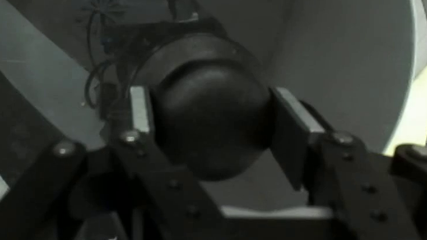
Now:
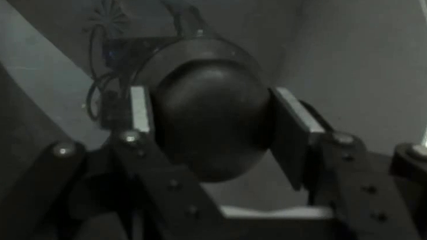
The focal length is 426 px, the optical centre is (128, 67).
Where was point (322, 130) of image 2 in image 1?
on the gripper
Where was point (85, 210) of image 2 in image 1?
on the gripper
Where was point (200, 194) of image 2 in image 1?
on the gripper
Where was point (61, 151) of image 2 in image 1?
on the gripper
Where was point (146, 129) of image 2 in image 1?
on the gripper
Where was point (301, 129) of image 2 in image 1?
on the gripper
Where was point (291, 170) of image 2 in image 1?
on the gripper
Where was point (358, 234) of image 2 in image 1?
on the gripper
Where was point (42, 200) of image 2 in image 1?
on the gripper
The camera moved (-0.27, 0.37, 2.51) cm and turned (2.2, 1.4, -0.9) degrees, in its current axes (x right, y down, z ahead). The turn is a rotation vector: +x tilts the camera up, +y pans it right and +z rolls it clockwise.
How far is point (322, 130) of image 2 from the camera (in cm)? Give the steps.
In image 1: it moves with the camera, so can't triangulate
Depth ≈ 13.2 cm
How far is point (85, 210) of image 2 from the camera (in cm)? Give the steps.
In image 1: it moves with the camera, so can't triangulate
Depth ≈ 11.5 cm
